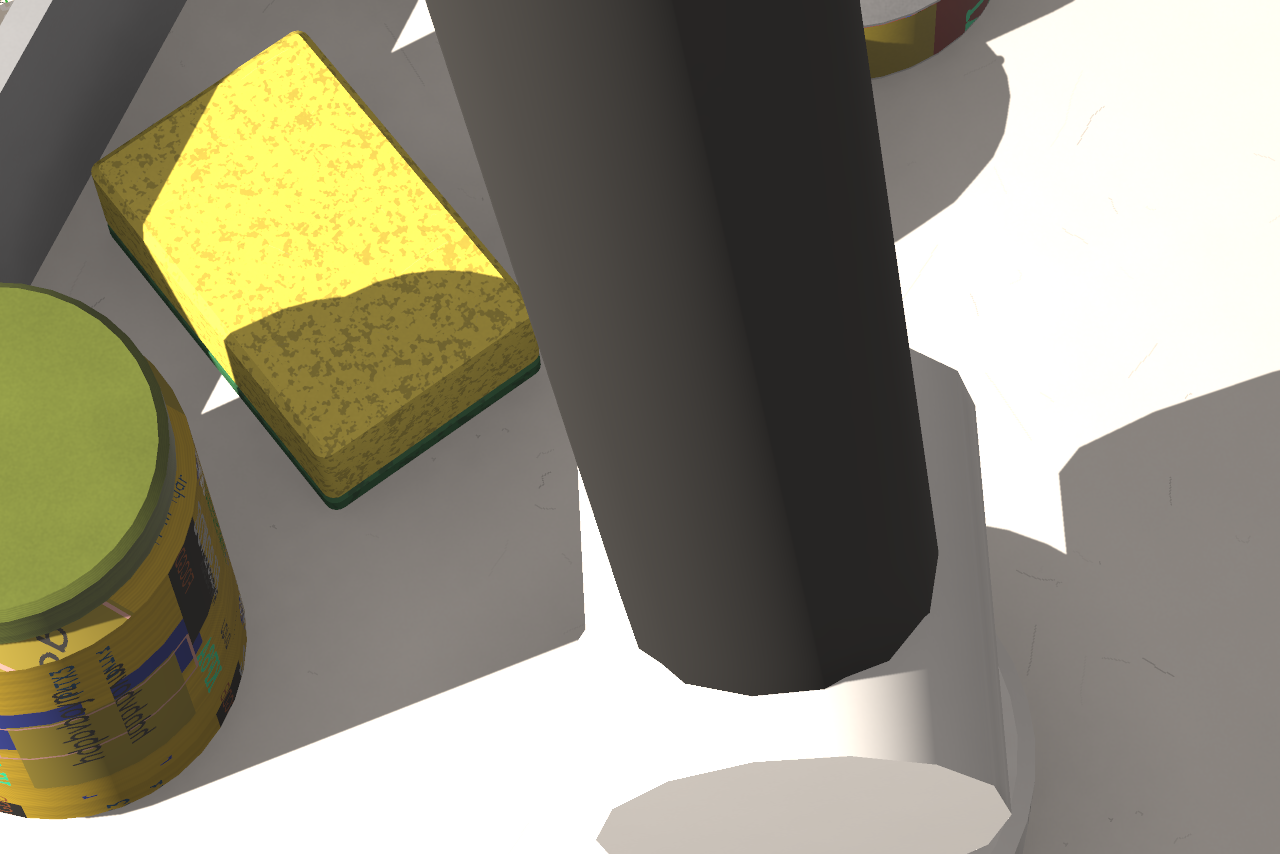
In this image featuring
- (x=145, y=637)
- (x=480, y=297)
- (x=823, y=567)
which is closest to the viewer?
(x=823, y=567)

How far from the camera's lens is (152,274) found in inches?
39.85

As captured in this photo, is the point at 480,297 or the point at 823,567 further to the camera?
the point at 480,297

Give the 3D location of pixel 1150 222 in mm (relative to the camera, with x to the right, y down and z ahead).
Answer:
(119, -48, 1023)

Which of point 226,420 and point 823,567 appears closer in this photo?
point 823,567

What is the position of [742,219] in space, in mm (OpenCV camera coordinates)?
(15, -30, 643)

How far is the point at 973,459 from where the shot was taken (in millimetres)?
871

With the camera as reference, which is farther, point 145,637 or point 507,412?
point 507,412

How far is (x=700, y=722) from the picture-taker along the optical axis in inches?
32.40

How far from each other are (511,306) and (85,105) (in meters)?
0.115

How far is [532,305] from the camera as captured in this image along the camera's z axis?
69.5 cm

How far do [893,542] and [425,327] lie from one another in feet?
0.721

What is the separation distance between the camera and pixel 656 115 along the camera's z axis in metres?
0.609

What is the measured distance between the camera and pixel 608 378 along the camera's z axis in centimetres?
69.7

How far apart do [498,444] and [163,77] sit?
0.126m

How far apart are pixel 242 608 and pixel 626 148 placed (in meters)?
0.381

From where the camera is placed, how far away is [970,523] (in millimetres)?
855

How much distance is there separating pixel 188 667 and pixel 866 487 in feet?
0.745

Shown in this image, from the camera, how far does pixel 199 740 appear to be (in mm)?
965

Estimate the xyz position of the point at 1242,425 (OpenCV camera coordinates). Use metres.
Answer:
(0.137, 0.000, 1.002)

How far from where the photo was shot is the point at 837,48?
62.8 centimetres

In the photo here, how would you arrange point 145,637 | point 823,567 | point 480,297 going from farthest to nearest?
1. point 480,297
2. point 145,637
3. point 823,567
